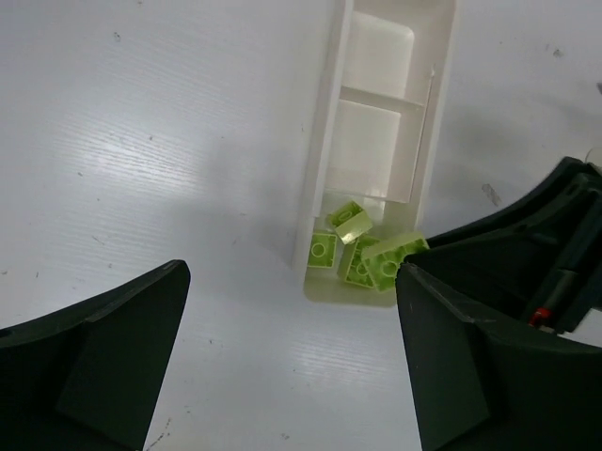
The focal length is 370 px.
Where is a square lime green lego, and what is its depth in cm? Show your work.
Location: (323, 249)
Endpoints: (320, 267), (325, 231)
Apparent size = √((325 - 320)² + (267 - 231)²) = 36 px
Real size ≈ 3.4 cm
Depth = focal length × real size / apparent size = 370 × 3.4 / 36 = 34.9 cm
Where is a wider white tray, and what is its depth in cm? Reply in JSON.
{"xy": [374, 133], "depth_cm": 35.6}
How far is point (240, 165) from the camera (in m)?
0.33
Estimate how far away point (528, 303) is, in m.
0.22
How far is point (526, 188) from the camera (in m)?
0.41
